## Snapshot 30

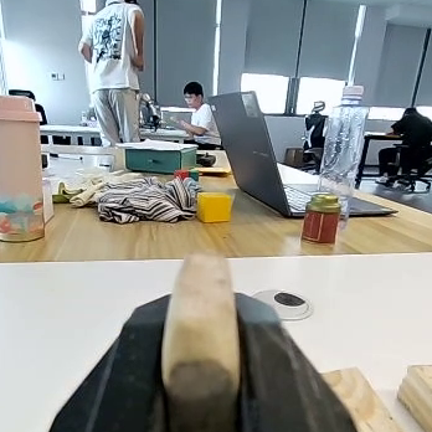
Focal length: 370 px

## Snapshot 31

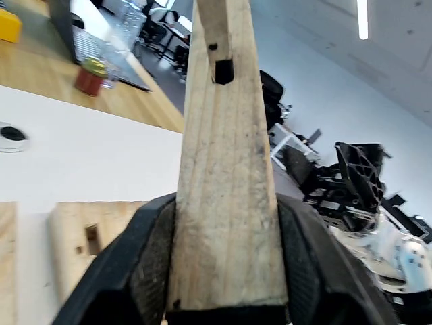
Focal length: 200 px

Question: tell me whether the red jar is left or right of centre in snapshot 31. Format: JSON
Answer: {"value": "left"}

